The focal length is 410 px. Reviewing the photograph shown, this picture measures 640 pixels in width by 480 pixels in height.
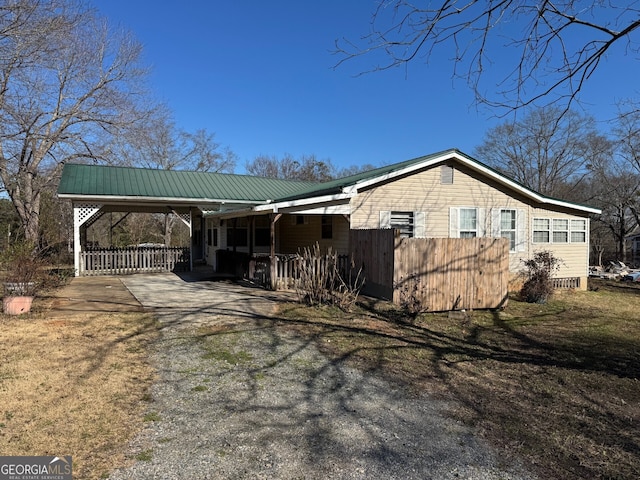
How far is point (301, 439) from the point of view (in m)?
3.46

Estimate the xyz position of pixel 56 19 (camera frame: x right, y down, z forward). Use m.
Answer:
(-6.94, -5.81, 10.91)

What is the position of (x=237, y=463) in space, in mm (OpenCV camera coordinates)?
(-608, 1648, 3057)

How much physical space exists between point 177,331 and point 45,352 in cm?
191

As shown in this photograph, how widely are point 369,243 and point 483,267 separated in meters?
2.81

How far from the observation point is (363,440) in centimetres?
348

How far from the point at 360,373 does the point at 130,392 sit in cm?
267

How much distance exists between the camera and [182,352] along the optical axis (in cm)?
587

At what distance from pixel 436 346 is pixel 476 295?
12.2 feet

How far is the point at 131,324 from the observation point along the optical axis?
7324 mm

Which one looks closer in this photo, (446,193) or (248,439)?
(248,439)

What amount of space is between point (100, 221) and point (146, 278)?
2059 centimetres

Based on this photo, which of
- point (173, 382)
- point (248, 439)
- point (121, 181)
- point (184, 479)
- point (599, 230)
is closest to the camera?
point (184, 479)

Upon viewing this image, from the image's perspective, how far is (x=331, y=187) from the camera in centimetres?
1395

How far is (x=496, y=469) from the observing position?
10.1 feet

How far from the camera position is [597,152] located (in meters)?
29.0

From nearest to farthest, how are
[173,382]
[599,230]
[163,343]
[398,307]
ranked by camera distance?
[173,382], [163,343], [398,307], [599,230]

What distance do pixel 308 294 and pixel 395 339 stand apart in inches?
111

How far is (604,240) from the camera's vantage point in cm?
3919

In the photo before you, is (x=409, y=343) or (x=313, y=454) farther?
(x=409, y=343)

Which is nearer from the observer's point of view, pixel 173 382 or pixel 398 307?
pixel 173 382

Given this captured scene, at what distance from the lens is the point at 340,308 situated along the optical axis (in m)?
9.08

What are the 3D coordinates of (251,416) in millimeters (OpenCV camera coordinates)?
(-641, 1651, 3877)
